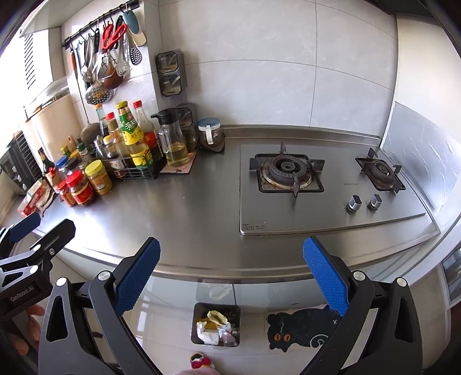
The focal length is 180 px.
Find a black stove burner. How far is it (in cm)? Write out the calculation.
Location: (285, 168)
Edges: (268, 164), (305, 175)
Size in pixels = √((305 - 268)² + (175 - 164)²) = 39 px
True size ≈ 11.6 cm
Distance = focal length · true size / size in pixels = 180 · 11.6 / 39 = 53.5 cm
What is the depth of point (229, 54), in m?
0.52
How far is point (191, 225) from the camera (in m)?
0.41
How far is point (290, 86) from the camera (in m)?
0.59
